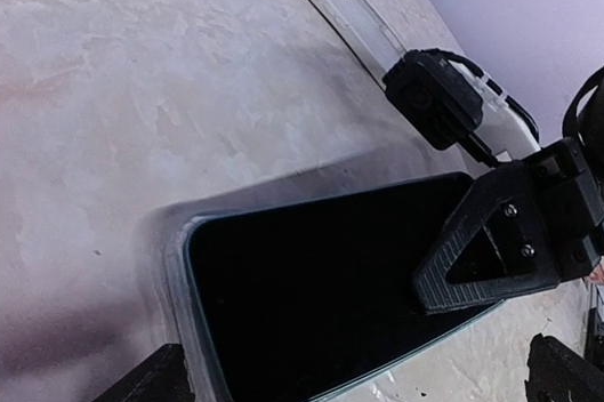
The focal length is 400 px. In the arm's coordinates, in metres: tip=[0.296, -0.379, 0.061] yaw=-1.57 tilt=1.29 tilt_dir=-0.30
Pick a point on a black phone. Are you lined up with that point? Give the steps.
Black phone: at (304, 284)
Going straight down, the gripper lands at: (272, 384)
Offset right in the picture ≈ 0.005 m
Offset up in the picture ≈ 0.035 m
Picture right, in the arm's axes = (cos(yaw), sin(yaw)) = (cos(-1.57), sin(-1.57)) = (0.001, -1.000)
Picture up, in the arm's axes = (-sin(yaw), cos(yaw)) = (1.000, 0.001)
Move = offset right × picture right + offset up × picture up = 0.005 × (0.001, -1.000) + 0.035 × (1.000, 0.001) = (0.035, -0.005) m
Goal = tip + move = (0.296, -0.379) + (0.035, -0.005) = (0.331, -0.384) m
Length of the move = √(0.035² + (-0.005)²) = 0.035 m
Lined up (within 0.02 m)? 0.035 ≥ 0.02, so no
